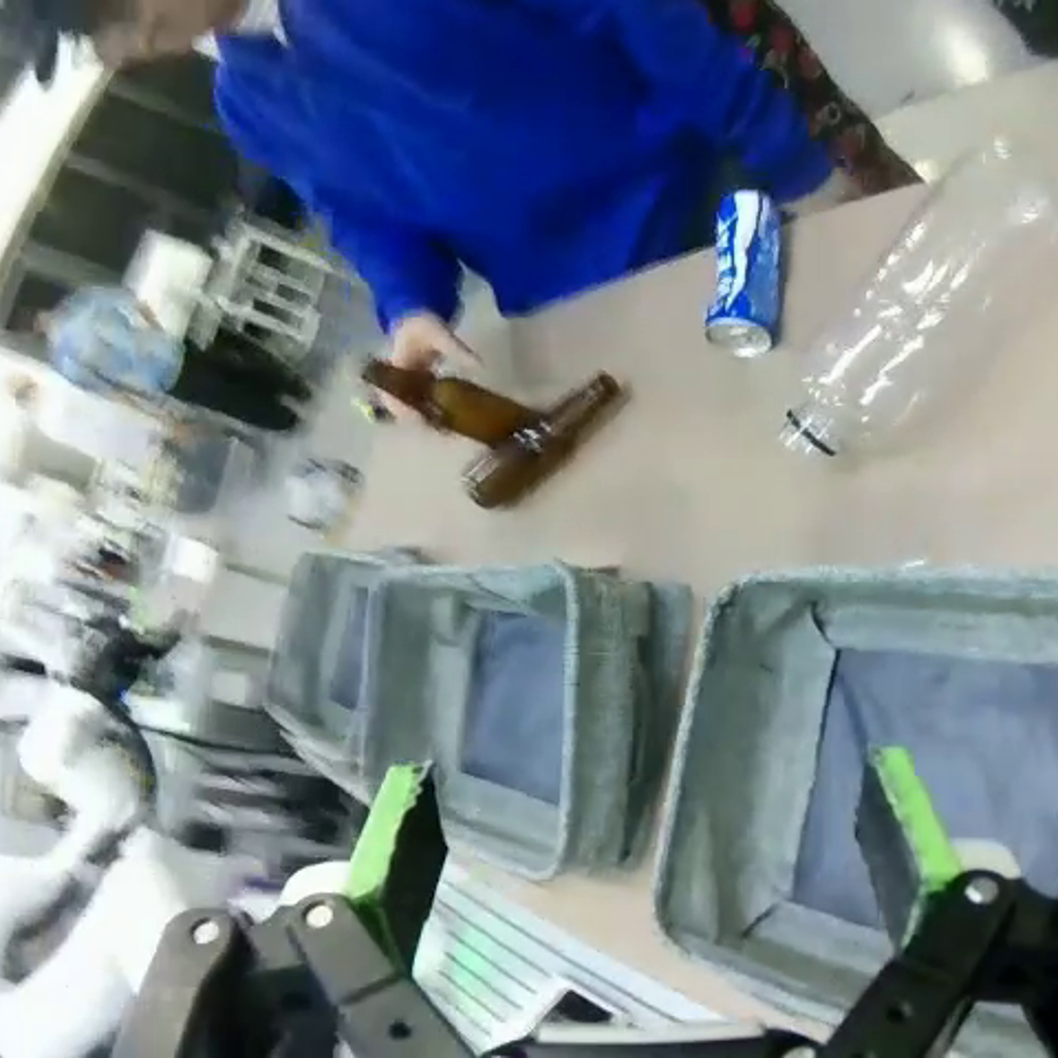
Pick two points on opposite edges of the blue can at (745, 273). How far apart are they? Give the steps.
True span ≈ 5.0 cm
Edges: (717, 270), (781, 277)
Apparent span = √((781 − 717)² + (277 − 270)²) = 64 px
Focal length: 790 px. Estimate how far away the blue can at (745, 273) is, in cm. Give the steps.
Distance from the camera = focal length × true span ÷ apparent span = 790 × 5.0 ÷ 64 = 61.7 cm
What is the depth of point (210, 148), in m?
3.983
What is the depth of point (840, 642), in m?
0.475
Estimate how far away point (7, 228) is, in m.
3.551
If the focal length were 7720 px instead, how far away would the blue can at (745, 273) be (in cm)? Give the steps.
Distance from the camera = focal length × true span ÷ apparent span = 7720 × 5.0 ÷ 64 = 603.1 cm
